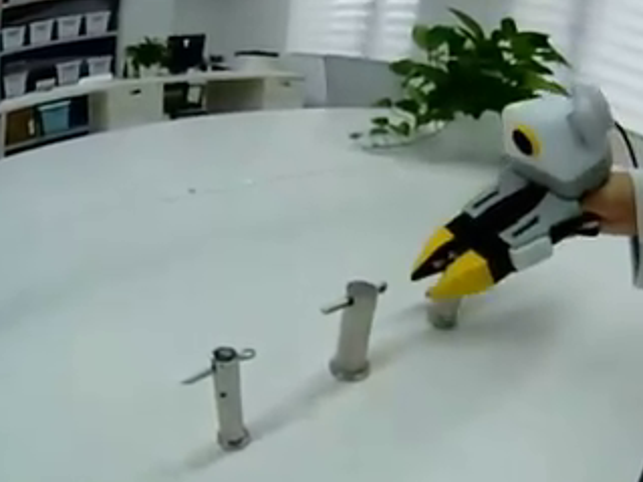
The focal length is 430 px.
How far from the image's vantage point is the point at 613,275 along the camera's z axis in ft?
1.584

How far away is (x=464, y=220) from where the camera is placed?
0.328 meters

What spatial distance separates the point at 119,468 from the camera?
0.622ft

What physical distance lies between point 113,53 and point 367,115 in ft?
14.187

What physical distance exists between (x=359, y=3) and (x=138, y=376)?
12.152 ft

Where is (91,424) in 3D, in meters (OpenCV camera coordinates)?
(-0.142, 0.102, 0.214)

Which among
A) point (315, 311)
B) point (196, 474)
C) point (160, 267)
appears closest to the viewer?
point (196, 474)

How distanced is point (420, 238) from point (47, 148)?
0.886 metres

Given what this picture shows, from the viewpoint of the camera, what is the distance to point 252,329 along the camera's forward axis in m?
0.311

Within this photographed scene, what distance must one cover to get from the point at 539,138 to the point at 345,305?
179mm

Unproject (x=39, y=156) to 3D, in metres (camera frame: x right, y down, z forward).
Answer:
(-0.624, -0.221, 0.795)

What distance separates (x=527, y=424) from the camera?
0.241 metres

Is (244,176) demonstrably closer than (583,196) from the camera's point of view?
No

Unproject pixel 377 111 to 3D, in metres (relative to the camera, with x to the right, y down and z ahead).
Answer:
(0.196, -0.477, 1.512)

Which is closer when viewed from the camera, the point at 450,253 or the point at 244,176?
the point at 450,253

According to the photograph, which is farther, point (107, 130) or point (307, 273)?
point (107, 130)

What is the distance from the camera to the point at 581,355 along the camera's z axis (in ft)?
1.028

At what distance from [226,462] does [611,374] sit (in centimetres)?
31.6

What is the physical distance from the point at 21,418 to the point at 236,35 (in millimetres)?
5275

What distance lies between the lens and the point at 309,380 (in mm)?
267

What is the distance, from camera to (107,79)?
2909mm

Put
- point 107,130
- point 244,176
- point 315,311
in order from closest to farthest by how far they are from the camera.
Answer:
point 315,311 → point 244,176 → point 107,130

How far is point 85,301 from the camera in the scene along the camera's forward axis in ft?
1.070
